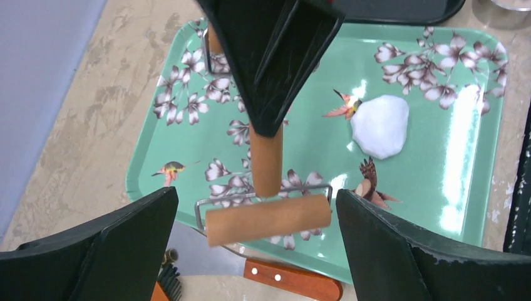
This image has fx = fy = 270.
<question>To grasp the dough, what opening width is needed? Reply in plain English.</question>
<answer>Something like 6.1 centimeters.</answer>
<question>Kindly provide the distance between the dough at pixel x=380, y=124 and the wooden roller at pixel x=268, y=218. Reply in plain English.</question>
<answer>Around 17.3 centimeters, point to point.</answer>
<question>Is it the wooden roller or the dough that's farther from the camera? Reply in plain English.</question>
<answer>Looks like the dough.</answer>
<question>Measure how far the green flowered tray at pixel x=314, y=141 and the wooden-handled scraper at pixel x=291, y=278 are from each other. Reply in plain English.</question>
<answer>That's roughly 16.4 centimeters.</answer>
